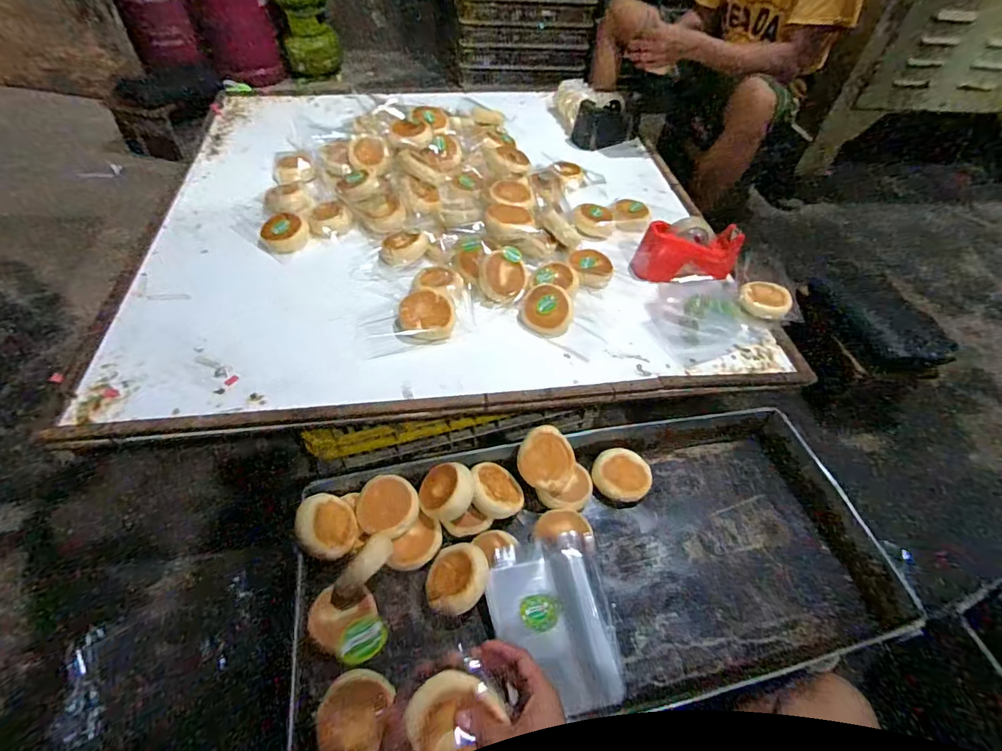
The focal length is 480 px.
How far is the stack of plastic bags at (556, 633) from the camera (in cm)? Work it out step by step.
Opposite edges: (535, 541), (578, 717)
Actual size ≈ 24.9 cm
Apparent size = √((578 - 535)² + (717 - 541)²) = 181 px
Depth = focal length · actual size / apparent size = 480 · 24.9 / 181 = 66.0 cm
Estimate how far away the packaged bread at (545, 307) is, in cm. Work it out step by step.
Opposite edges: (519, 310), (573, 310)
Actual size ≈ 9.7 cm
Apparent size = 573 - 519 = 54 px
Depth = focal length · actual size / apparent size = 480 · 9.7 / 54 = 86.2 cm
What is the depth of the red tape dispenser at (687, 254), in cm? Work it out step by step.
Opposite edges: (635, 250), (739, 254)
Actual size ≈ 21.4 cm
Apparent size = √((739 - 635)² + (254 - 250)²) = 104 px
Depth = focal length · actual size / apparent size = 480 · 21.4 / 104 = 98.8 cm
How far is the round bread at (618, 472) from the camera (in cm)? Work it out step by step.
Opposite edges: (591, 475), (652, 475)
Actual size ≈ 10.2 cm
Apparent size = 652 - 591 = 61 px
Depth = focal length · actual size / apparent size = 480 · 10.2 / 61 = 80.3 cm
